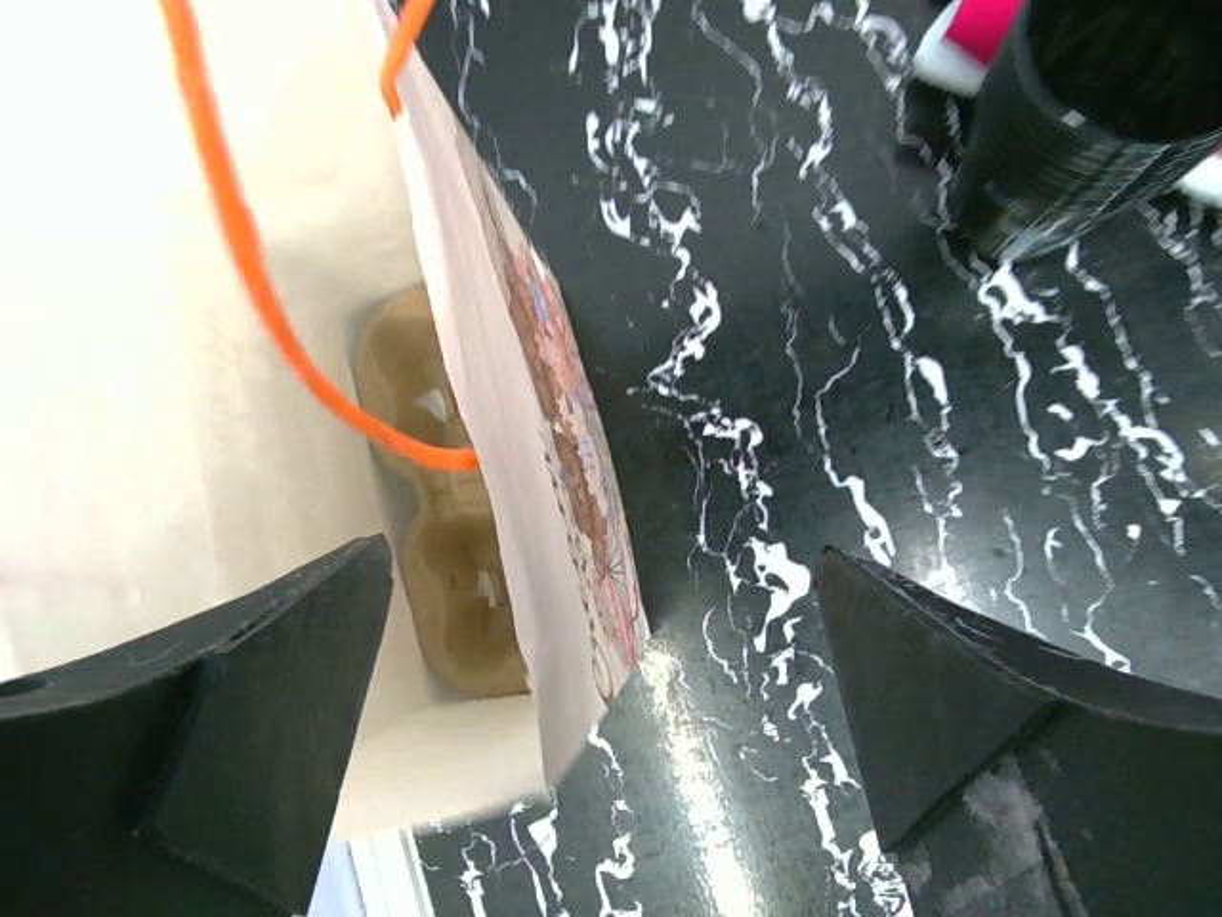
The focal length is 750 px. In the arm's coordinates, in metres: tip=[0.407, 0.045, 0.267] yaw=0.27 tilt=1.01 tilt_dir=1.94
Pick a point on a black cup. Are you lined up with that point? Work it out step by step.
Black cup: at (1100, 94)
Spot straight below the gripper: (687, 567)
Gap right in the image ≈ 0.188 m
Gap up in the image ≈ 0.207 m
Image right, in the arm's axes = (cos(yaw), sin(yaw)) = (cos(0.27), sin(0.27)) = (0.964, 0.267)
Image up, in the arm's axes = (-sin(yaw), cos(yaw)) = (-0.267, 0.964)
Move = gap right × image right + gap up × image up = 0.188 × (0.964, 0.267) + 0.207 × (-0.267, 0.964) = (0.126, 0.250) m
Goal = tip + move = (0.407, 0.045) + (0.126, 0.250) = (0.533, 0.295) m
Length of the move = √(0.126² + 0.250²) = 0.280 m
Lined up (within 0.02 m)? 0.280 ≥ 0.02, so no
